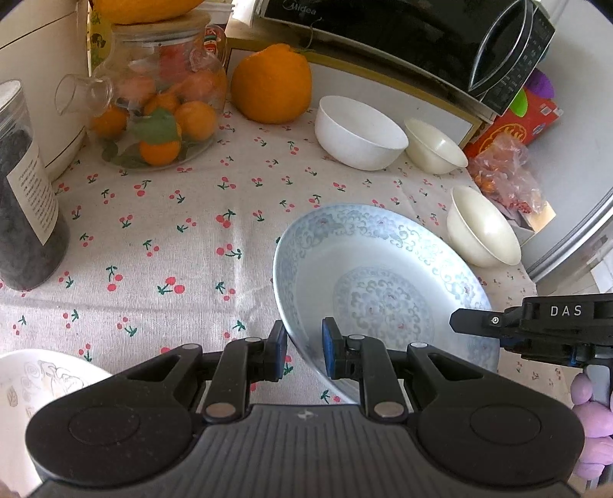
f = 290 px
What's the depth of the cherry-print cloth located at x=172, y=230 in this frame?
18.3 centimeters
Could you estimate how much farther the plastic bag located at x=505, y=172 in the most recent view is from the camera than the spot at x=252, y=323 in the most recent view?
38.7 centimeters
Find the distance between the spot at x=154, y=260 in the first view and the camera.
16.7 centimeters
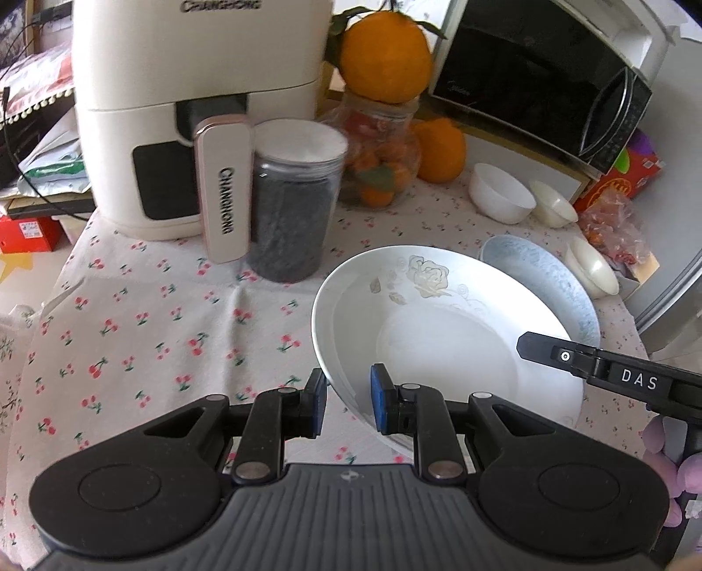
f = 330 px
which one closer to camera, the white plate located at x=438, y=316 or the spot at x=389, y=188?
the white plate located at x=438, y=316
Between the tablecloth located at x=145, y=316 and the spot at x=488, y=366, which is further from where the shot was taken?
the tablecloth located at x=145, y=316
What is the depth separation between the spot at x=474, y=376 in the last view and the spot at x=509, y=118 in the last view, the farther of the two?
22.6 centimeters
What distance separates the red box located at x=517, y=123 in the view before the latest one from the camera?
50.3 centimeters
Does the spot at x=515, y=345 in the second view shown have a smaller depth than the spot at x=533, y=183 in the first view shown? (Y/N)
Y
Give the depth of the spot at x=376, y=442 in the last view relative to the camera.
20.4 centimeters
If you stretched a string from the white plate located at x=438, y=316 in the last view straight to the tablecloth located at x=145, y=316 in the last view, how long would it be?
22.1 centimeters
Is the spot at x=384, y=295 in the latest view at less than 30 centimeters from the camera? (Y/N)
Y
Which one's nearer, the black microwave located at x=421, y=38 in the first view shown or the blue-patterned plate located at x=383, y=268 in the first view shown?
the blue-patterned plate
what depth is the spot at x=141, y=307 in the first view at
14.8 centimeters
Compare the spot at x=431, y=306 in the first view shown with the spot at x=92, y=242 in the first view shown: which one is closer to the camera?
the spot at x=92, y=242 in the first view shown
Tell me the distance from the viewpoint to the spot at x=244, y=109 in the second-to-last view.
27.9 centimeters
